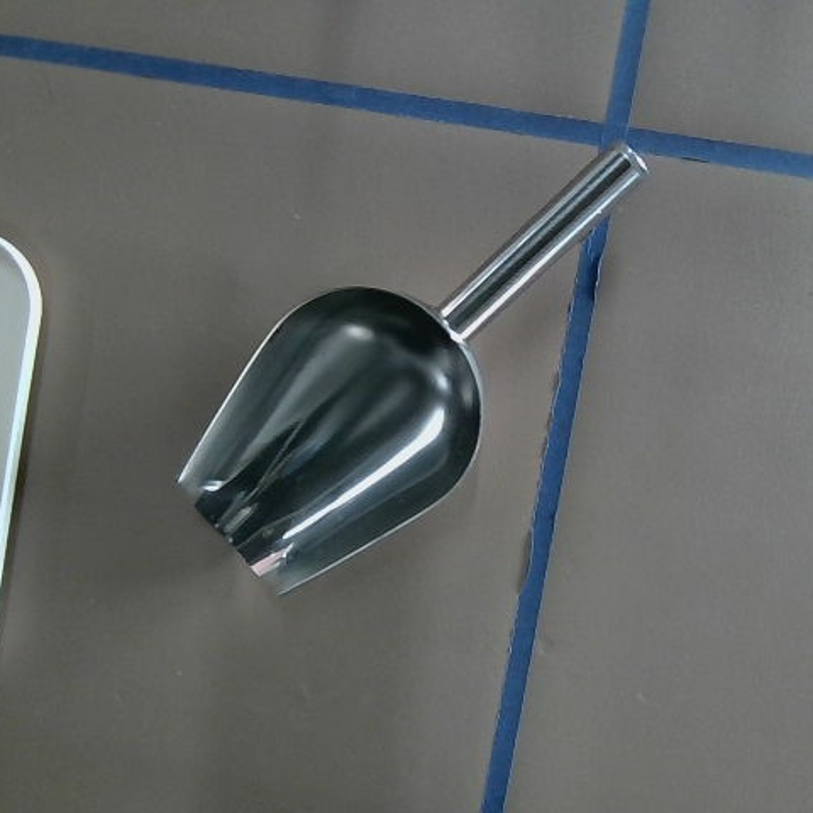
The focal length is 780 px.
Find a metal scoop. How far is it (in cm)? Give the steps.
Position in the image: (348, 427)
Opposite edges: (229, 541), (625, 146)
Size in the image = sqrt((625 - 229)^2 + (541 - 146)^2) = 559 px
True size ≈ 23.8 cm
Depth = focal length * true size / size in the image = 780 * 23.8 / 559 = 33.2 cm
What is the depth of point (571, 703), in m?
0.353
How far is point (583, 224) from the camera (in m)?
0.293
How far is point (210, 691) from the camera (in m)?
0.365
